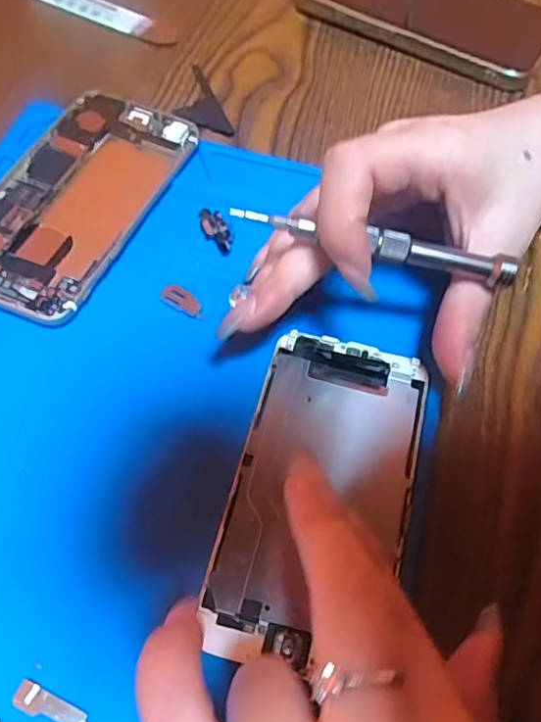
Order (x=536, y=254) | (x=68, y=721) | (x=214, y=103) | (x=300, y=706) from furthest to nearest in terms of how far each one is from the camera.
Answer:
1. (x=214, y=103)
2. (x=536, y=254)
3. (x=68, y=721)
4. (x=300, y=706)

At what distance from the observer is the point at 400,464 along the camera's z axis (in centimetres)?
20.6

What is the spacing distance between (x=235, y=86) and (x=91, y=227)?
5.20 inches

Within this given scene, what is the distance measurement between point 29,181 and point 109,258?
0.061 meters

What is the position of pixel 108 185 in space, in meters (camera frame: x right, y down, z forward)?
(-0.077, -0.077, 0.293)

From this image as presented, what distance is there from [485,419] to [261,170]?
6.60 inches

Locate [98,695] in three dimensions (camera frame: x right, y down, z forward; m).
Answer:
(-0.054, 0.104, 0.155)

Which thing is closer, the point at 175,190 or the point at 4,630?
the point at 4,630

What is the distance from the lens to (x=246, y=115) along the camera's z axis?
0.341m

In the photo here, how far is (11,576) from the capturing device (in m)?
0.178

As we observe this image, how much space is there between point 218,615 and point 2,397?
120 millimetres

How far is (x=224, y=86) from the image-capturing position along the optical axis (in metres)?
0.352

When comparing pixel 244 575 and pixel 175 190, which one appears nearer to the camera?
pixel 244 575

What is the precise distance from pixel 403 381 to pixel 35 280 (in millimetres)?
159

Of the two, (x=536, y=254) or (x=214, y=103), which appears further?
(x=214, y=103)

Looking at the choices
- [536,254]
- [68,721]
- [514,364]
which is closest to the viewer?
[68,721]

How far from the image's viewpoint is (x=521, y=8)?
0.402m

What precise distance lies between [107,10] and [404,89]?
7.02 inches

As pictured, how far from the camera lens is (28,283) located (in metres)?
0.250

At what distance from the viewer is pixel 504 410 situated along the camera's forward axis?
23.0cm

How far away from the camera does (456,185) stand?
21.6cm

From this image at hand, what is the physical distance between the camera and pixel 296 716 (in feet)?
0.347

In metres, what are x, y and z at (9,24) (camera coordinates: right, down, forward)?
(-0.150, -0.183, 0.378)
